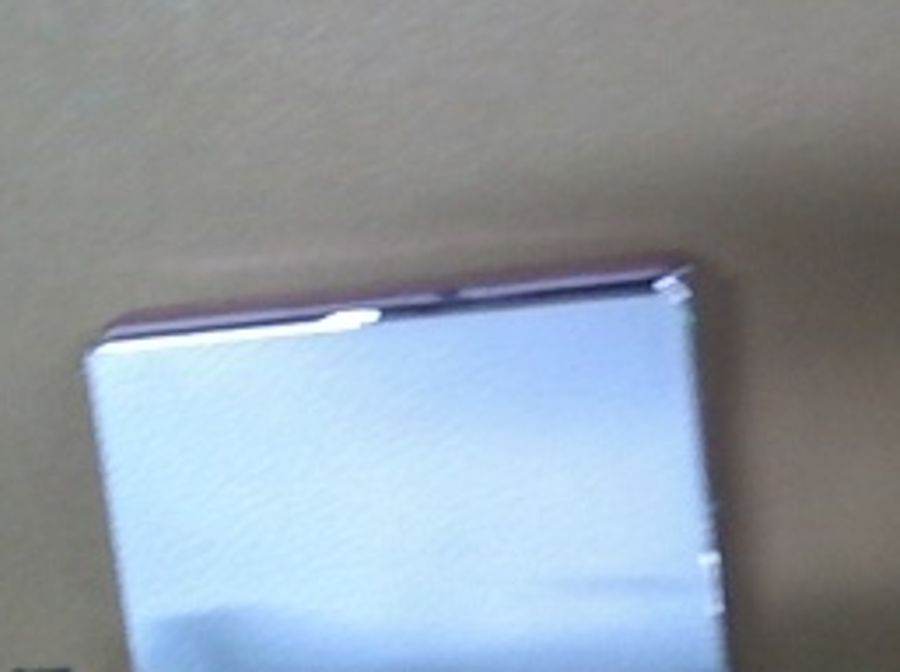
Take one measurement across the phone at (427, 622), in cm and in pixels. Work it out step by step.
Physical span ≈ 7.5 cm
Edges: (132, 652), (721, 594)
Apparent span = √((721 − 132)² + (652 − 594)²) = 592 px
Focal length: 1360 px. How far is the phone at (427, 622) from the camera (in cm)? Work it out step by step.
Distance from the camera = focal length × physical span / apparent span = 1360 × 7.5 / 592 = 17.2 cm
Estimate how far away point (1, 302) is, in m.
0.183
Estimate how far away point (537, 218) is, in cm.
17.6
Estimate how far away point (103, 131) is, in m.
0.179
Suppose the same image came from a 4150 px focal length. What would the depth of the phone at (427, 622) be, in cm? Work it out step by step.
Distance from the camera = focal length × physical span / apparent span = 4150 × 7.5 / 592 = 52.6 cm
